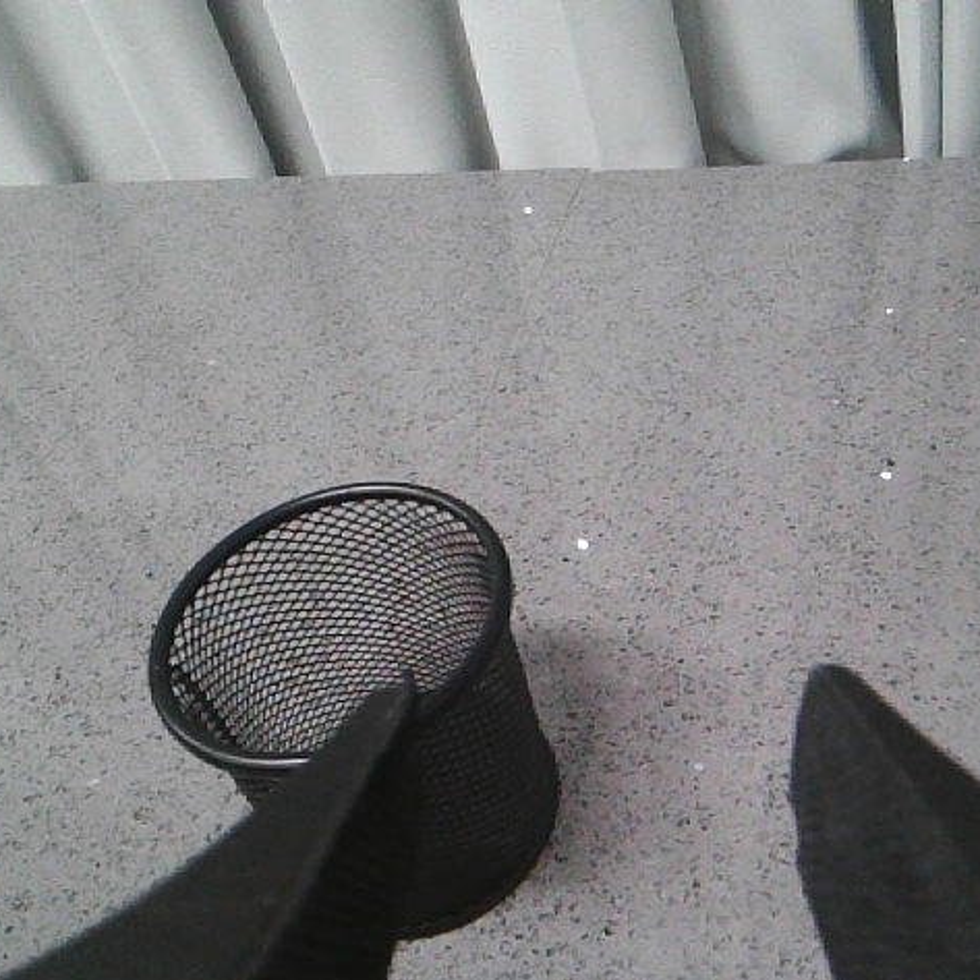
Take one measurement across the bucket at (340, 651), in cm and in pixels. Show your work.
Physical size ≈ 12.6 cm
Edge pixels: (229, 537), (552, 831)
Size in pixels = √((552 - 229)² + (831 - 537)²) = 437 px
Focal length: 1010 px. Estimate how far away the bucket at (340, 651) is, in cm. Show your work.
Depth = focal length × physical size / size in pixels = 1010 × 12.6 / 437 = 29.1 cm
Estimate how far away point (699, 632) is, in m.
0.351
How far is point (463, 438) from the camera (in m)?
0.447
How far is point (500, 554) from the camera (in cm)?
25.7
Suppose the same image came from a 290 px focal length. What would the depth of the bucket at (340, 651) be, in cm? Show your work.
Depth = focal length × physical size / size in pixels = 290 × 12.6 / 437 = 8.4 cm
